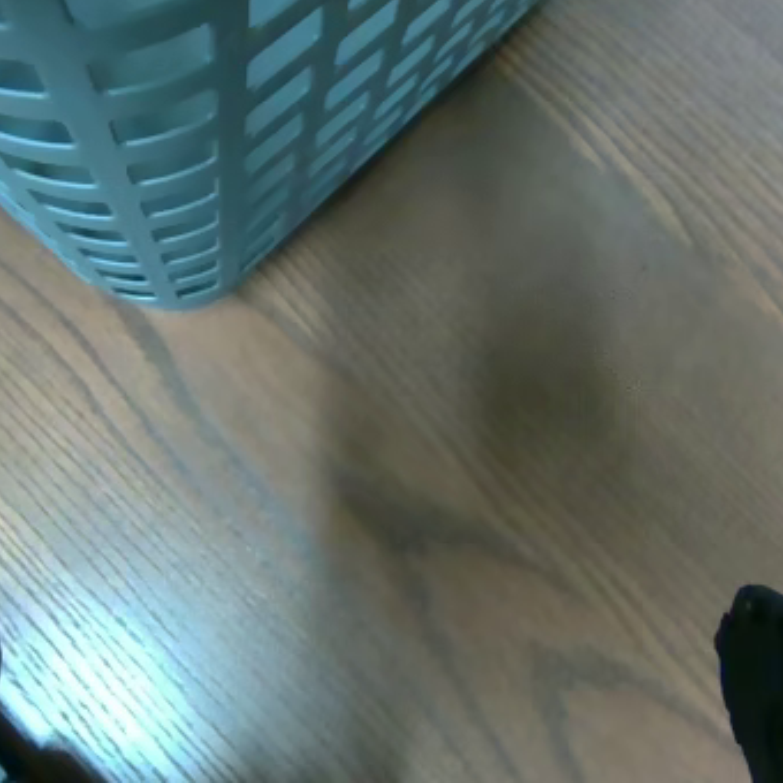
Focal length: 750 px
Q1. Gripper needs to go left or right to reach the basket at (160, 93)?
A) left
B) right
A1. A

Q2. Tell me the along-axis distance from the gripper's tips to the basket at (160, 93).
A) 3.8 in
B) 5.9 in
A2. A

